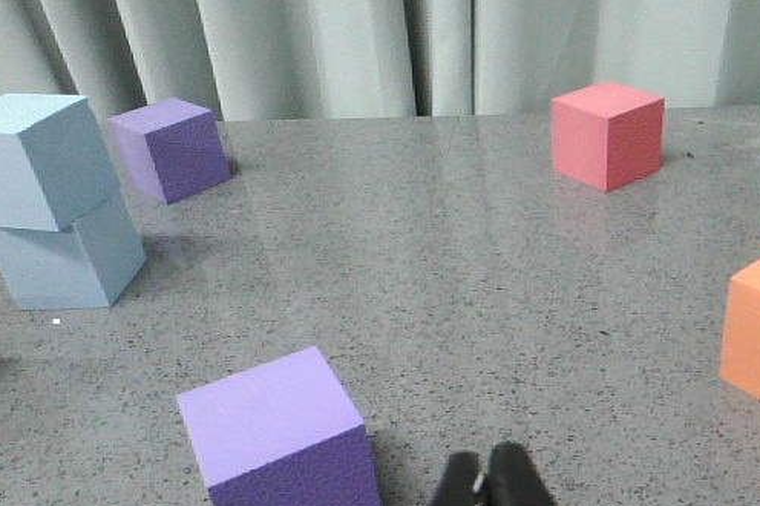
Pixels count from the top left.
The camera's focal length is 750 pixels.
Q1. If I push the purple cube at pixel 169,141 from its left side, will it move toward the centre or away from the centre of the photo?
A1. toward the centre

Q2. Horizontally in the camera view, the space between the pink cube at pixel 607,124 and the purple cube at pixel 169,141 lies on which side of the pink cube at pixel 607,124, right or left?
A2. left

